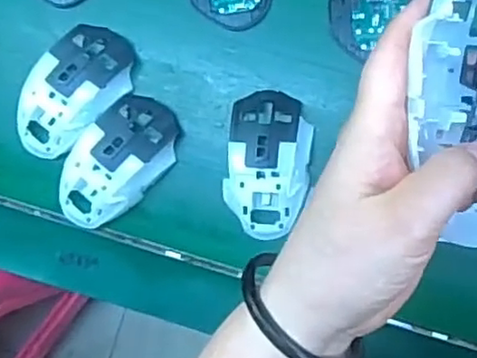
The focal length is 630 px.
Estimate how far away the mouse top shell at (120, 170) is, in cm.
50.7
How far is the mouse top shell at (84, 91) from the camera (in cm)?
51.5
